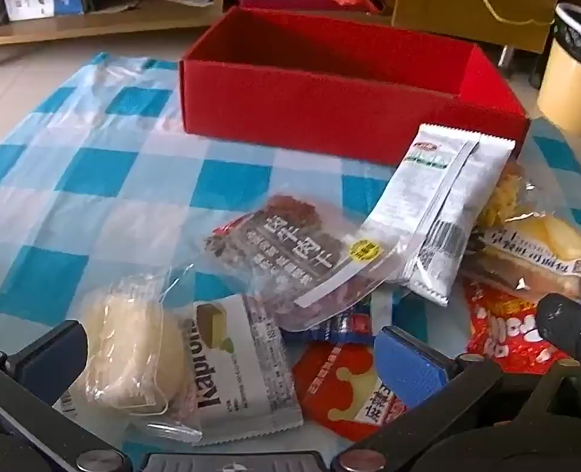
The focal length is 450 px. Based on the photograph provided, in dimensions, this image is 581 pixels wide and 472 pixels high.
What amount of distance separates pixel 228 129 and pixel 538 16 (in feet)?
3.185

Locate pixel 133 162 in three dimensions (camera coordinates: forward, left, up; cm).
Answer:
(34.3, 12.6, 6.0)

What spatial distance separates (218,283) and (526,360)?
19.9cm

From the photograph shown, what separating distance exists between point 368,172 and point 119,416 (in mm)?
261

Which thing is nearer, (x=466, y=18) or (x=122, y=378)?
(x=122, y=378)

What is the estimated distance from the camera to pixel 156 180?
0.331 metres

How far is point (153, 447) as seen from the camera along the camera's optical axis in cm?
20.4

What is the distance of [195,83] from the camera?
33.6cm

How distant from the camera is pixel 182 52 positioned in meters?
1.046

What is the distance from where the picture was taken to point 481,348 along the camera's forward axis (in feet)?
0.802

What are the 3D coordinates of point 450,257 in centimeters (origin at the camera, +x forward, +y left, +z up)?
(24.3, -9.1, -1.2)

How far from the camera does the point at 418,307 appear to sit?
27.9cm

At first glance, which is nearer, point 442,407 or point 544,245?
point 442,407

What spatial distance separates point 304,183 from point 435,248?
0.131m

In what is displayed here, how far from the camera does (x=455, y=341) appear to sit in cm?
26.5

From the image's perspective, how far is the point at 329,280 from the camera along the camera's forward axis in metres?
0.241

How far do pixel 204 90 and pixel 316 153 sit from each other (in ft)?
0.347

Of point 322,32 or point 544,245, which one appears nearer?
point 544,245

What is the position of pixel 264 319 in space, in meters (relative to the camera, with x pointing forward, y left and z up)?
(0.235, 0.013, -0.044)

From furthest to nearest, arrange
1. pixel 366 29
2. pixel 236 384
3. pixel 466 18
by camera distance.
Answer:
pixel 466 18 > pixel 366 29 > pixel 236 384

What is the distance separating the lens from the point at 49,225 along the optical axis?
0.289 m

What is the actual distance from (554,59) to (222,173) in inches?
40.33

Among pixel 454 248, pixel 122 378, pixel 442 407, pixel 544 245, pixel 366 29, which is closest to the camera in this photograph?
pixel 442 407
